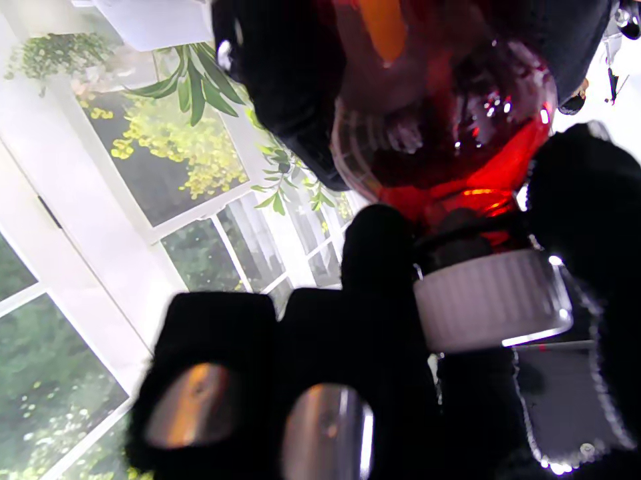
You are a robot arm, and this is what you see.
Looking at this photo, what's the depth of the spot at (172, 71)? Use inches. 21.8 inches
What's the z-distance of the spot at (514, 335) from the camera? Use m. 0.076 meters
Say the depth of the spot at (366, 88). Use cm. 9.4 centimeters
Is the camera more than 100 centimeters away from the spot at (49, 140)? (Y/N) N
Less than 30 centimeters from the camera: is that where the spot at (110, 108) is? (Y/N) N
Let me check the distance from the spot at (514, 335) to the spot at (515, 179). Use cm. 3.8 centimeters
